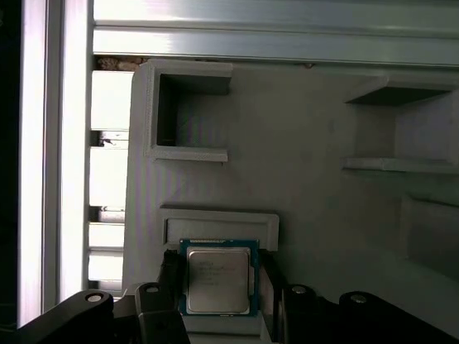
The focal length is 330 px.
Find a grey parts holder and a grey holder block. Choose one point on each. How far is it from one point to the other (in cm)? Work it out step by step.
Grey parts holder: pixel (169, 82), depth ~ 14.1 cm
Grey holder block: pixel (179, 222), depth ~ 15.7 cm
Difference in the image plane ~ 6.4 cm
Depth difference = 15.7 - 14.1 = 1.6 cm
Distance = sqrt(difference in the image plane**2 + depth difference**2) = sqrt(6.4**2 + 1.6**2) = 6.6 cm
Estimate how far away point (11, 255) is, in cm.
100.8
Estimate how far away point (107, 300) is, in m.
0.098
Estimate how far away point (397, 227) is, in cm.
16.7
